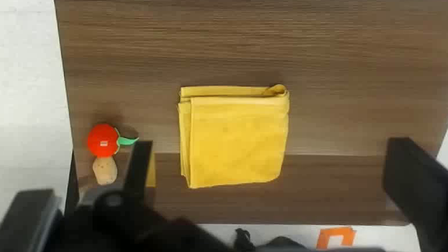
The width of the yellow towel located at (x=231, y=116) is 176 millimetres.
